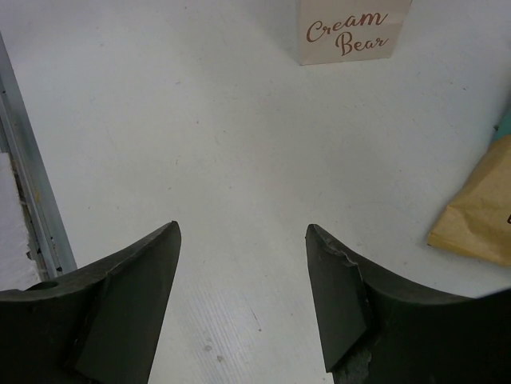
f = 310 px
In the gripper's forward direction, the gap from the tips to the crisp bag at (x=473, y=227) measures 3.1 inches.
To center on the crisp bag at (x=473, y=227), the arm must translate right.
